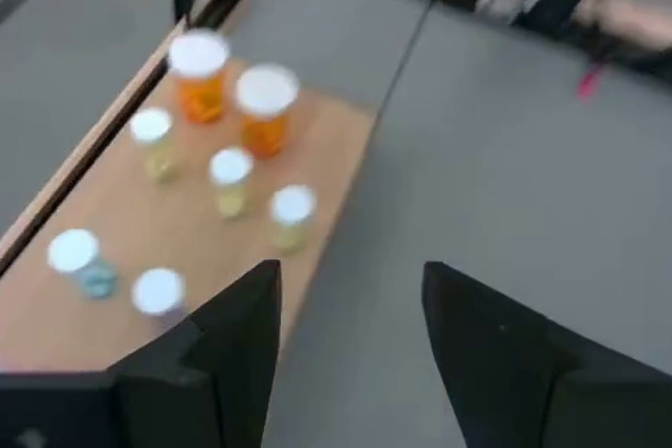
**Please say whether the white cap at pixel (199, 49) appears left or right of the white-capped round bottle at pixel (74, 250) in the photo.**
right

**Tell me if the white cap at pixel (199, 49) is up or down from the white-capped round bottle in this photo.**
up

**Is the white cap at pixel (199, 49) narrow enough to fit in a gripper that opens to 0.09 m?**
yes

